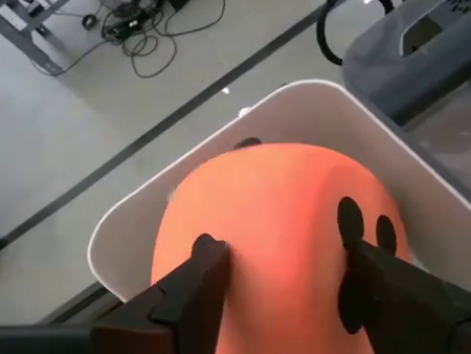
**left or right: which way does the white bin near 125,226 go to reach the orange die near 271,241?
Options: left | right**
right

**Is the white bin near 125,226 supposed to come closer to the camera or go farther from the camera to get to the orange die near 271,241?
Options: farther | closer**
closer

